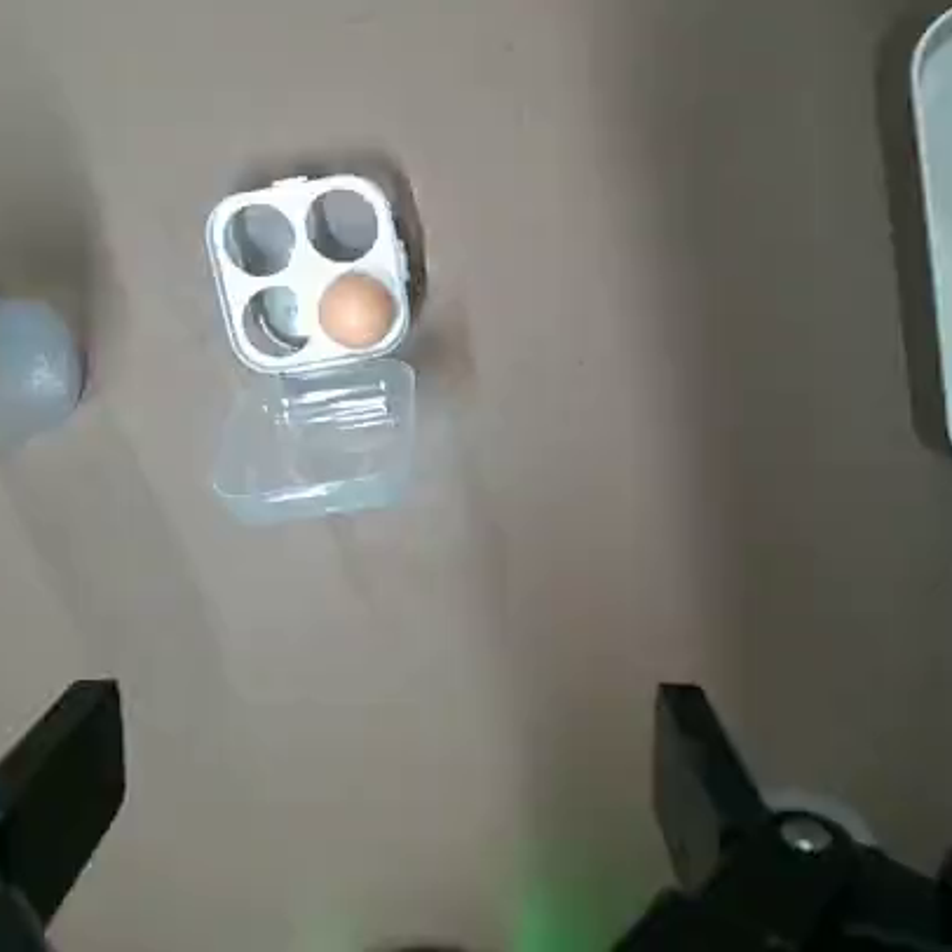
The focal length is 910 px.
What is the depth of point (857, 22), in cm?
48.1
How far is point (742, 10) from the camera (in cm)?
48.2
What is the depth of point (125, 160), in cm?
52.2
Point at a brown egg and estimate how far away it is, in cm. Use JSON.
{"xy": [357, 308], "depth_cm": 48.4}
